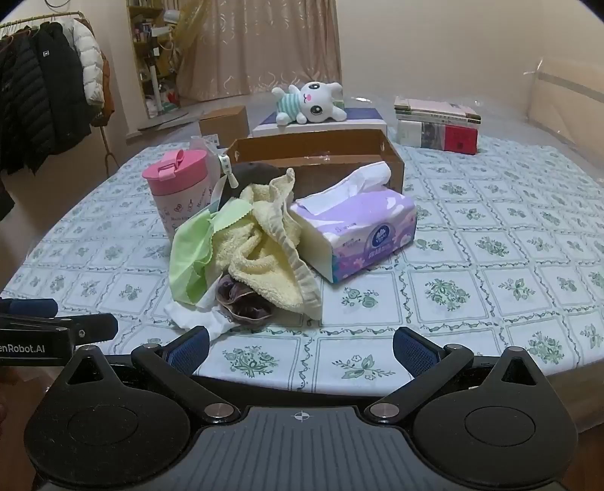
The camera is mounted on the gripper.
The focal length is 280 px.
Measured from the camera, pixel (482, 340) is 0.227 meters away.
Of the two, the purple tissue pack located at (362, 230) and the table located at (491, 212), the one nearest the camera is the purple tissue pack.
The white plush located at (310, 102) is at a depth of 0.634 meters.
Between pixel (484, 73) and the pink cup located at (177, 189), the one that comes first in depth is the pink cup located at (177, 189).
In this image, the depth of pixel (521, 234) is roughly 0.339 meters.
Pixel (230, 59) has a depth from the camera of 1.805 meters.
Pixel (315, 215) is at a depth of 0.296 meters.
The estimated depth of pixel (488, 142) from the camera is 0.682 meters.
